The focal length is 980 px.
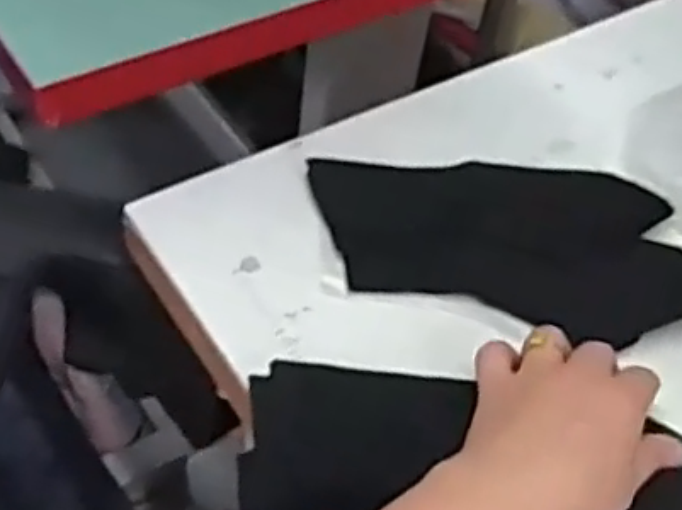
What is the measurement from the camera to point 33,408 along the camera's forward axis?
1.157m

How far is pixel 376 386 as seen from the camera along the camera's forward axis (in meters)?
0.484

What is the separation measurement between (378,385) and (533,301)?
4.87 inches

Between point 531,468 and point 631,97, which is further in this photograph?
point 631,97

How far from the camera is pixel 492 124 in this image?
0.660m

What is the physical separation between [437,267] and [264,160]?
0.132 meters

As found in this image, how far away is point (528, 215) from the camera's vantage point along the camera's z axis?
59.6cm

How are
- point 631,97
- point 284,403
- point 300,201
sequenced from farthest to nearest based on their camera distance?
1. point 631,97
2. point 300,201
3. point 284,403

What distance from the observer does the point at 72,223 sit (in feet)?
2.312

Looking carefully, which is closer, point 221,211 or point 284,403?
point 284,403

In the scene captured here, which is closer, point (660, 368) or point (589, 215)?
point (660, 368)

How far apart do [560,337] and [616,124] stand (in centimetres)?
24.5

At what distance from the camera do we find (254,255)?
57.0 centimetres

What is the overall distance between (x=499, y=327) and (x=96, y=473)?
2.438 feet

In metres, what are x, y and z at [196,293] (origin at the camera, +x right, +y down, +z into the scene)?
(-0.081, 0.022, 0.548)

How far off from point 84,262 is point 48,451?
602mm

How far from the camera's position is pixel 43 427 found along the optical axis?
115.2 cm

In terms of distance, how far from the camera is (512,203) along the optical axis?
0.603 m

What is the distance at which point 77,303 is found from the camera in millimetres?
679

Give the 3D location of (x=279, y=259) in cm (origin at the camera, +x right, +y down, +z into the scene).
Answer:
(-3.6, 0.2, 57.1)

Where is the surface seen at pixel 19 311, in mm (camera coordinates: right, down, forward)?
(-206, 37, 623)

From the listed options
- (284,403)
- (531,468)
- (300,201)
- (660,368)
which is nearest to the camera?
(531,468)

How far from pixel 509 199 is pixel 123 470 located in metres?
0.743
